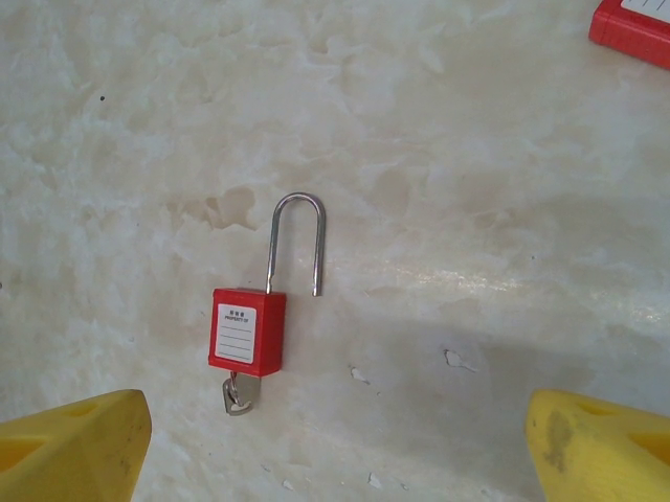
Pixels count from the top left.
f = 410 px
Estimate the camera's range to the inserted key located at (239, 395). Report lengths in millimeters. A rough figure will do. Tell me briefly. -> Roughly 250 millimetres from the viewpoint.
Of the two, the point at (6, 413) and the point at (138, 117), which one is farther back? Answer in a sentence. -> The point at (6, 413) is more distant.
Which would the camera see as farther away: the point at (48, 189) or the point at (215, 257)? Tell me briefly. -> The point at (48, 189), I'd say.
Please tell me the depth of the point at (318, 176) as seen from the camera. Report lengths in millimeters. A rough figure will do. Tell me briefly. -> Roughly 233 millimetres from the viewpoint.
